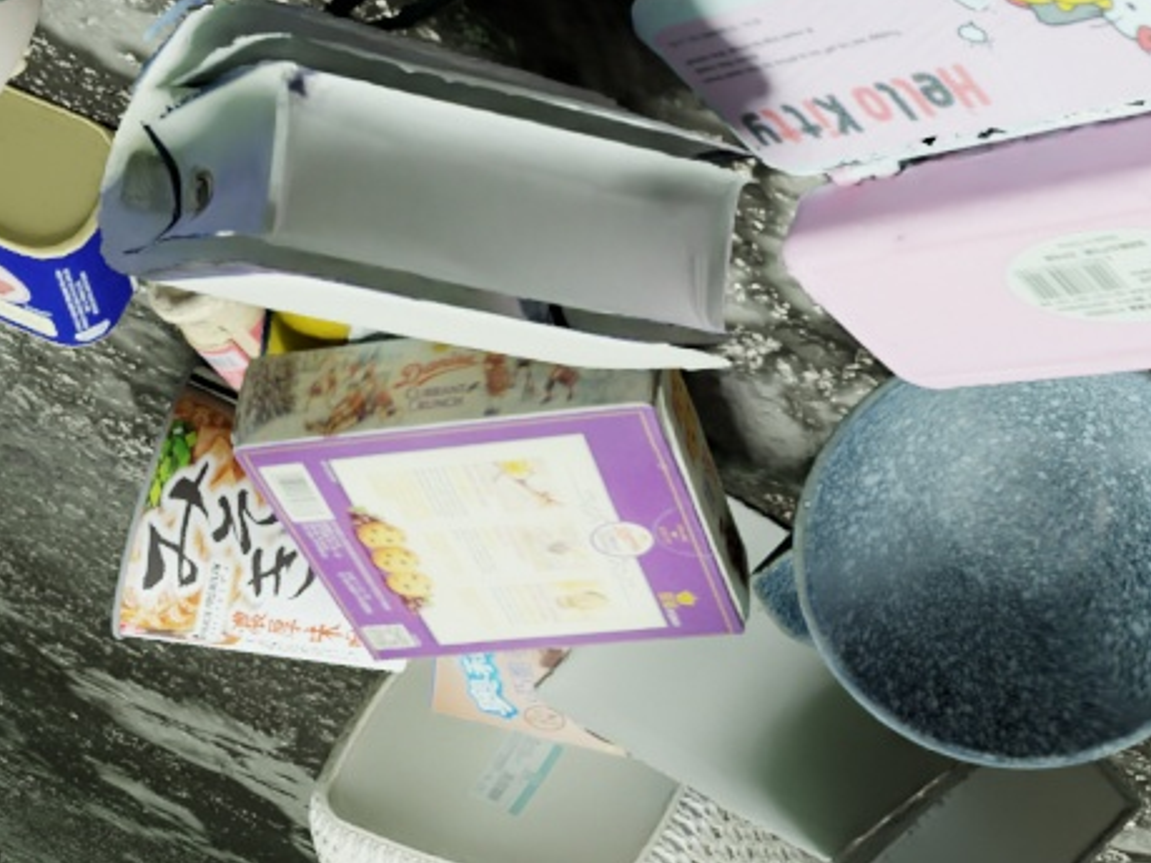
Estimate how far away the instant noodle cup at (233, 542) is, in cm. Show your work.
Edges: (202, 379), (202, 648)
Physical size ≈ 11.5 cm
Size in the image = 648 - 379 = 269 px
Focal length ≈ 2300 px
Distance from the camera = focal length · physical size / size in the image = 2300 · 11.5 / 269 = 98.3 cm
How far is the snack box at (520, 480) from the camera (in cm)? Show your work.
Edges: (252, 483), (706, 451)
Physical size ≈ 15.8 cm
Size in the image = √((706 - 252)² + (483 - 451)²) = 455 px
Distance from the camera = focal length · physical size / size in the image = 2300 · 15.8 / 455 = 79.9 cm
